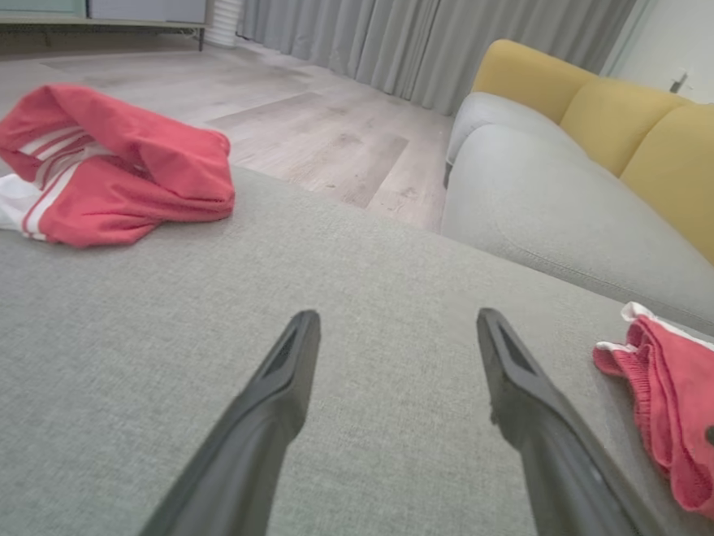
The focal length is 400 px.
Checking: how far is pixel [0, 306] from my camera right now in m? Round it.
=> 0.22
What's the additional depth of pixel [475, 251] compared with pixel [85, 282] in m? Round it.
=> 0.19
Please report the distance between the lens and pixel [153, 176]. Give it in m. Round it.
=> 0.31
Looking from the camera, how much further away is pixel [579, 74] than pixel [144, 236] in m? Round it.
=> 2.08
camera to pixel [460, 176] distance pls
Give it in m. Round it.
=> 1.18
Compute the norm of the vector from pixel [579, 74] to pixel [0, 306]. Give it in m. Round it.
=> 2.94
Estimate the distance that separates pixel [144, 236] and pixel [85, 282]. Give it in m. Round it.
=> 0.06
